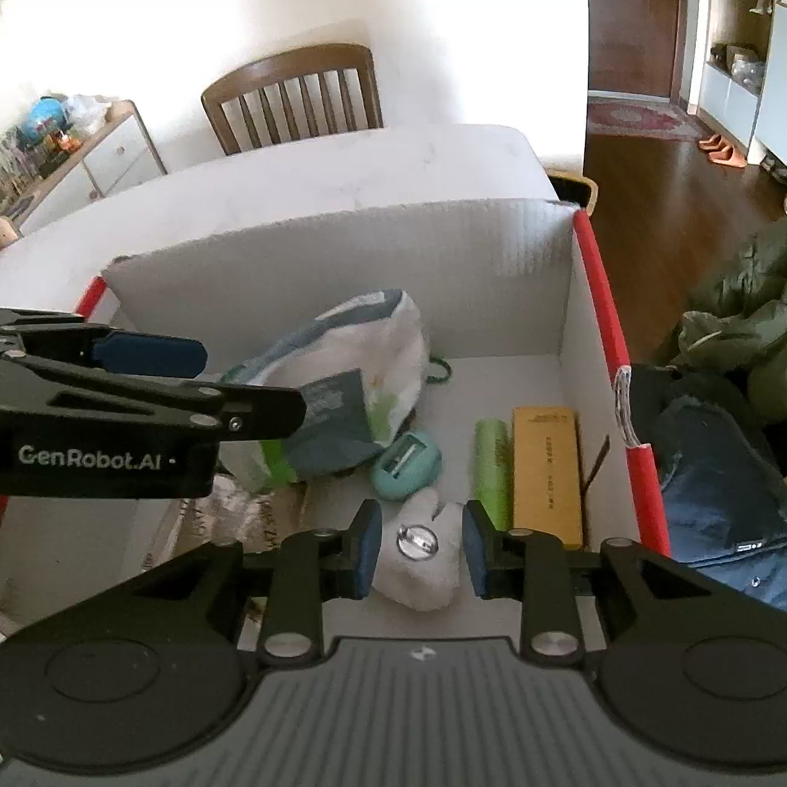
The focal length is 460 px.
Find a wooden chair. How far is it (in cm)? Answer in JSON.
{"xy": [289, 65], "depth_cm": 83.9}
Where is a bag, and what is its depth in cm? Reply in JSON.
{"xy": [353, 374], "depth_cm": 18.6}
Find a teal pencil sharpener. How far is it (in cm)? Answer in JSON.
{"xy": [408, 465], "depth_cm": 22.1}
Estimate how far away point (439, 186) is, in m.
0.40
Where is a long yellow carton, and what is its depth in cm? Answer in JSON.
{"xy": [548, 472], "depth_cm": 19.6}
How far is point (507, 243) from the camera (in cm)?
20.5
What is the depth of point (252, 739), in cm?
3.7
